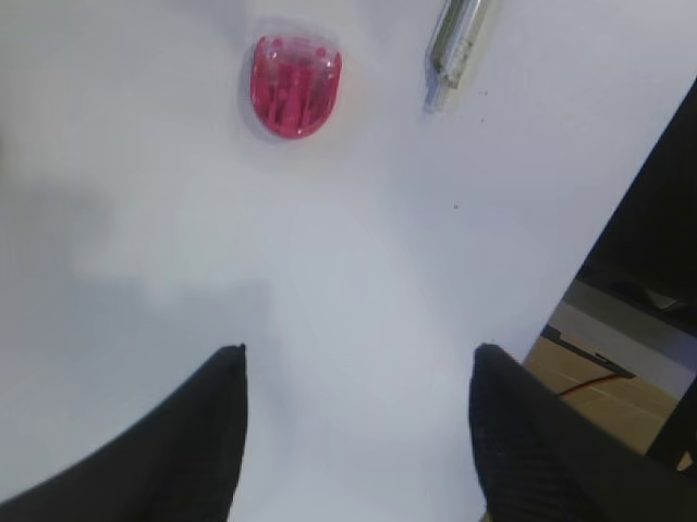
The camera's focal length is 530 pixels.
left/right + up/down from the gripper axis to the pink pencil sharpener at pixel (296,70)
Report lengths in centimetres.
Left: 2.5 cm, up: 6.0 cm.
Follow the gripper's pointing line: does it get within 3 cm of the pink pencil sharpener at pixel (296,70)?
No
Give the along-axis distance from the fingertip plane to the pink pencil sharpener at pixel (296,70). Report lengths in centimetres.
13.4 cm.
